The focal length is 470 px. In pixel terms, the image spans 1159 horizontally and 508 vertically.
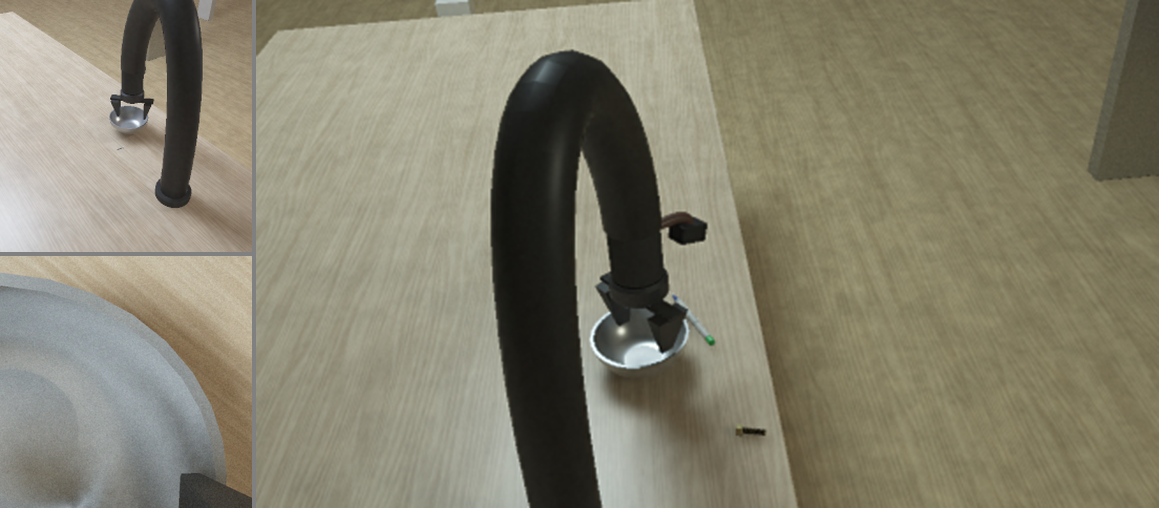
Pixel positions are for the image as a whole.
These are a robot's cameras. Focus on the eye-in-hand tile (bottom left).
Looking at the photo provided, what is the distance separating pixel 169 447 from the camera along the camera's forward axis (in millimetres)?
151

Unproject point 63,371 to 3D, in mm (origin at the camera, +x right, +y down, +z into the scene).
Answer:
(-21, -4, 157)

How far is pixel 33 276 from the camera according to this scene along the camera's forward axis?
0.489 feet

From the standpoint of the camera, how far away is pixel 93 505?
17.1 centimetres

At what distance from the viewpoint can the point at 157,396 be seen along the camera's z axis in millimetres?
145

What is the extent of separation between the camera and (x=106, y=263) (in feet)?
0.50

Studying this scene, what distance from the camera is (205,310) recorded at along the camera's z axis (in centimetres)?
16.2

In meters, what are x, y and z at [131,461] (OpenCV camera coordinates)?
(0.002, 0.028, 0.164)

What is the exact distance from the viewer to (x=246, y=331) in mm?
167

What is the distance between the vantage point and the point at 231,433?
181 mm

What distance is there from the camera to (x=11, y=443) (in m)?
0.16
